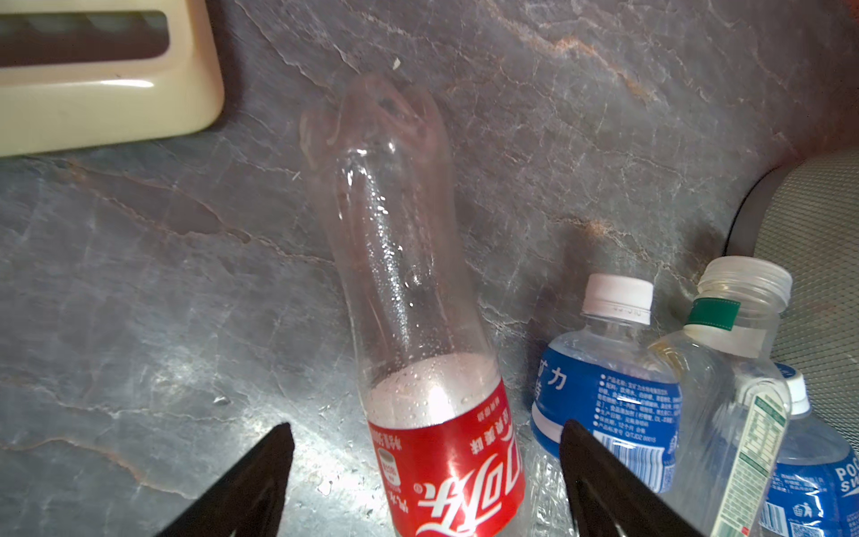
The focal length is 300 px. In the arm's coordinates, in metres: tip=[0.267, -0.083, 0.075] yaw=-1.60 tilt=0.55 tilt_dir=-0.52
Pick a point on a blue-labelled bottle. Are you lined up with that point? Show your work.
Blue-labelled bottle: at (606, 385)
Going straight down, the gripper lands at: (413, 422)
Gap right in the image ~ 0.090 m
Gap up in the image ~ 0.002 m
Image right, in the arm's axes = (cos(yaw), sin(yaw)) = (cos(-1.60), sin(-1.60)) = (-0.029, -1.000)
Image up, in the arm's axes = (-sin(yaw), cos(yaw)) = (1.000, -0.029)
Move = gap right * image right + gap up * image up = 0.090 * (-0.029, -1.000) + 0.002 * (1.000, -0.029) = (-0.001, -0.090) m
Target = tip + move = (0.267, -0.083) + (-0.001, -0.090) = (0.266, -0.173) m
Length of the move = sqrt((-0.001)**2 + (-0.090)**2) = 0.090 m
Lined up (within 0.02 m)? 0.090 >= 0.02, so no
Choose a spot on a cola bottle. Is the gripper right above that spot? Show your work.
Cola bottle: at (440, 388)
Going straight down, the gripper lands at: (413, 422)
Gap right in the image ~ 0.010 m
Gap up in the image ~ 0.010 m
Image right, in the arm's axes = (cos(yaw), sin(yaw)) = (cos(-1.60), sin(-1.60)) = (-0.029, -1.000)
Image up, in the arm's axes = (-sin(yaw), cos(yaw)) = (1.000, -0.029)
Move = gap right * image right + gap up * image up = 0.010 * (-0.029, -1.000) + 0.010 * (1.000, -0.029) = (0.010, -0.010) m
Target = tip + move = (0.267, -0.083) + (0.010, -0.010) = (0.277, -0.093) m
Length of the move = sqrt(0.010**2 + (-0.010)**2) = 0.014 m
Lined up (within 0.02 m)? 0.014 < 0.02, so yes
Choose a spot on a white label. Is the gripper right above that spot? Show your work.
White label: at (762, 437)
Going straight down, the gripper lands at: (413, 422)
Gap right in the image ~ 0.184 m
Gap up in the image ~ -0.032 m
Image right, in the arm's axes = (cos(yaw), sin(yaw)) = (cos(-1.60), sin(-1.60)) = (-0.029, -1.000)
Image up, in the arm's axes = (-sin(yaw), cos(yaw)) = (1.000, -0.029)
Move = gap right * image right + gap up * image up = 0.184 * (-0.029, -1.000) + (-0.032) * (1.000, -0.029) = (-0.037, -0.183) m
Target = tip + move = (0.267, -0.083) + (-0.037, -0.183) = (0.230, -0.266) m
Length of the move = sqrt((-0.037)**2 + (-0.183)**2) = 0.187 m
Lined up (within 0.02 m)? 0.187 >= 0.02, so no
